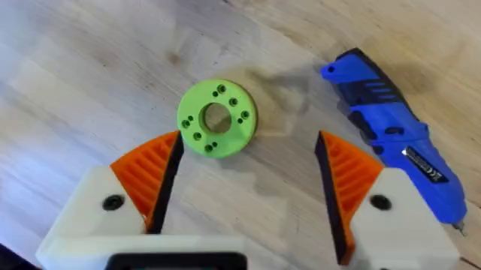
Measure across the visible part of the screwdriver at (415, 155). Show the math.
Real span ~ 18.8 cm
Edge pixels: (336, 58), (464, 216)
Span in pixels = sqrt((464 - 336)**2 + (216 - 58)**2) = 203 px
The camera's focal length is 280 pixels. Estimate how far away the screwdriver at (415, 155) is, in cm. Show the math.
Depth = focal length * real span / span in pixels = 280 * 18.8 / 203 = 25.9 cm
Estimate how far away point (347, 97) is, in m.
0.272
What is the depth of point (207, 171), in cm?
33.8
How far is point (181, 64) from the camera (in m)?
0.323
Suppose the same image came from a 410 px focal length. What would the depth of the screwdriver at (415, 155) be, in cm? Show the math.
Depth = focal length * real span / span in pixels = 410 * 18.8 / 203 = 38.0 cm
